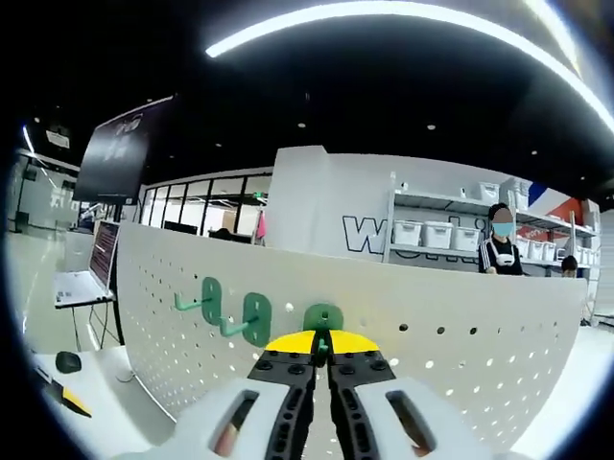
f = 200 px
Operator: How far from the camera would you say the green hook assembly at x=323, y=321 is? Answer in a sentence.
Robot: It's 0.12 m away.
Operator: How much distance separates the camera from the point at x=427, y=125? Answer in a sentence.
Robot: It's roughly 1.91 m from the lens.
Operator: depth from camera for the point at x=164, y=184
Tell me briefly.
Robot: Somewhere near 4.42 m.
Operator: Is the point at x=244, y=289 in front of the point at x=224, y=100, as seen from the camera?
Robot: Yes
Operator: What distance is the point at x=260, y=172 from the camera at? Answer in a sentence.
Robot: The depth is 3.53 m.
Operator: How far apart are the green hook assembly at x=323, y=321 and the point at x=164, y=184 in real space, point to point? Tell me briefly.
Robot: Roughly 6.32 m.
